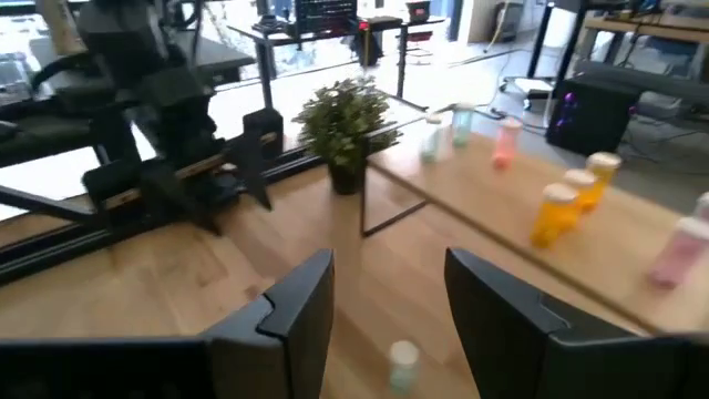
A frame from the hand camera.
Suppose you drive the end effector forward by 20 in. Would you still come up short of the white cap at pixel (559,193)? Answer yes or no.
no

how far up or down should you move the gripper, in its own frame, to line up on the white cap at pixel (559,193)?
5.4 cm down

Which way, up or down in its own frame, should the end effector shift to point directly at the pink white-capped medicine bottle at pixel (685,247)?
down

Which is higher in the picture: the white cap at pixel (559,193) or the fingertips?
the white cap at pixel (559,193)

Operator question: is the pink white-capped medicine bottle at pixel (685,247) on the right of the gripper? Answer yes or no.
yes

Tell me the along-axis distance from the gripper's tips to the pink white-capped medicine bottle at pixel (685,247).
17.2 cm

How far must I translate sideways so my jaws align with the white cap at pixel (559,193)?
17.3 cm to the right

